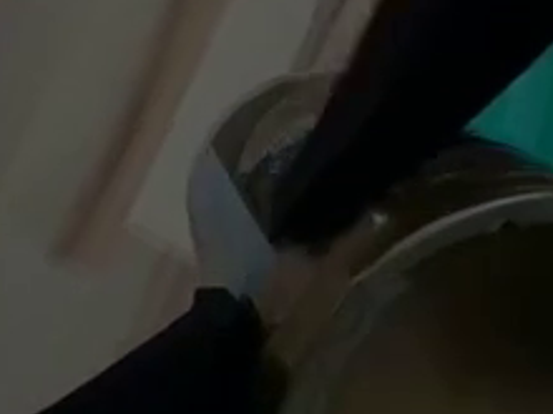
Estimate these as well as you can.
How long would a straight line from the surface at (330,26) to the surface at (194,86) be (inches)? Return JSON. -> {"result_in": 3.6}
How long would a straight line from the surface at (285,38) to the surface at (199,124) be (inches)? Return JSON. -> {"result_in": 2.7}
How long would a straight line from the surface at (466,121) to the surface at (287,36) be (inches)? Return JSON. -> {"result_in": 13.9}
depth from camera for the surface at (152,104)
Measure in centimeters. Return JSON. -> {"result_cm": 38.2}
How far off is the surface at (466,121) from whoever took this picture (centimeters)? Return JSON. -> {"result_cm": 8.3}
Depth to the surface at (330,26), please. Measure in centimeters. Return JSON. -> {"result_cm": 44.2}
